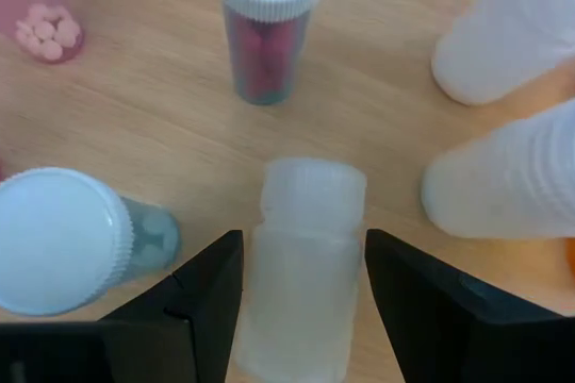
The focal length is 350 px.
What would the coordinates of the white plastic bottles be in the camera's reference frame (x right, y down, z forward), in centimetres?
(5.7, -0.1, 7.8)
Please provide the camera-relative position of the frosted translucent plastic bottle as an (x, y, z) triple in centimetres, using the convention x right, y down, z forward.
(0.6, 2.3, 10.3)
